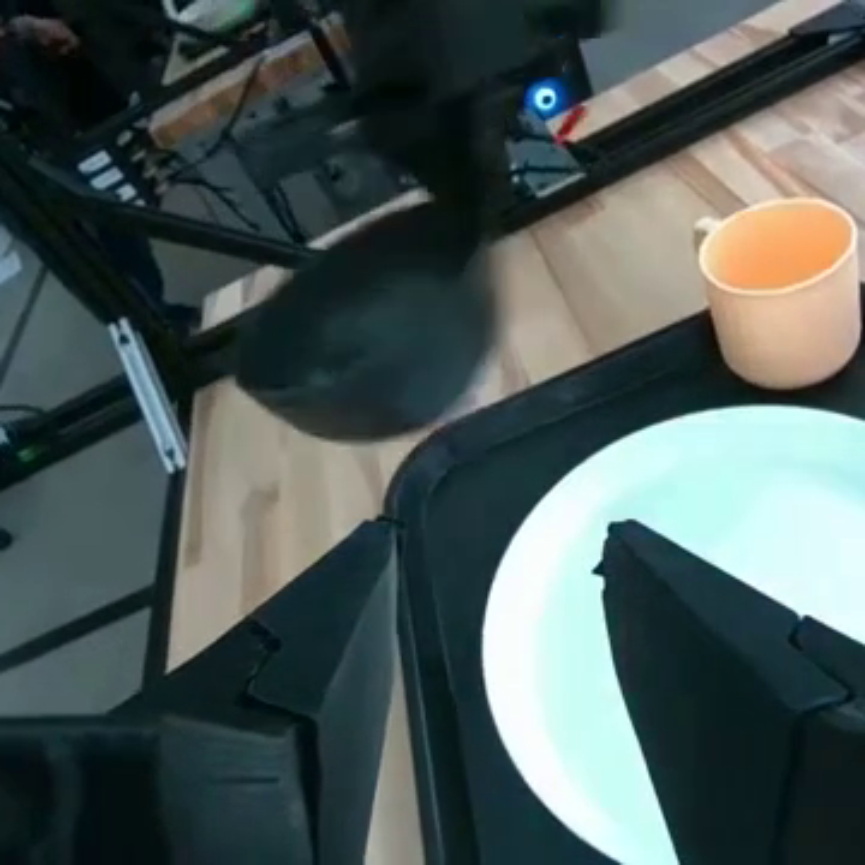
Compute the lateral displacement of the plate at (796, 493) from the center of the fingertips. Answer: To line the gripper up with the plate, it needs to move 18.8 cm right.
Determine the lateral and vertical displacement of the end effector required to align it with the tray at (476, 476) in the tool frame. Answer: The in-plane displacement from the gripper axis to the tray at (476, 476) amounts to 1.2 cm right and 17.2 cm down.
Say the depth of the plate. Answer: The range from the camera to the plate is 44.0 cm.
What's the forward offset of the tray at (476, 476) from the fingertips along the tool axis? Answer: The forward distance from the fingertips along the gripper's axis to the tray is 41.5 cm.
